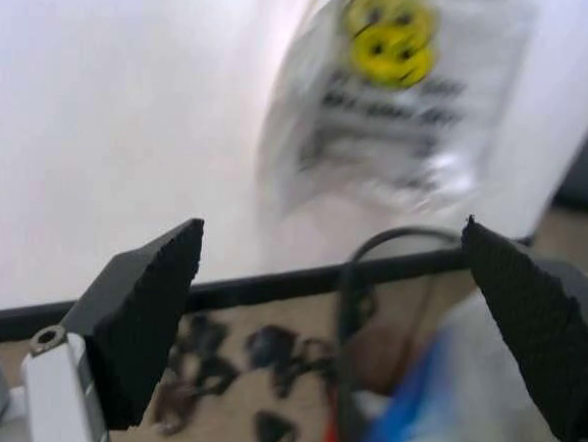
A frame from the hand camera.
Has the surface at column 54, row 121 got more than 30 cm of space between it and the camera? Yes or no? Yes.
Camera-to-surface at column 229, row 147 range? 45.8 cm.
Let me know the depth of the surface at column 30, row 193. 42.1 cm.
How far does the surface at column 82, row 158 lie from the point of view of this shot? 41.6 cm.
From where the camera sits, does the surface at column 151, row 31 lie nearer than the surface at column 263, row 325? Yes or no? Yes.
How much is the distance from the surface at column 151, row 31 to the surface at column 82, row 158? 15.2 cm.
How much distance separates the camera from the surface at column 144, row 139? 42.4 cm.
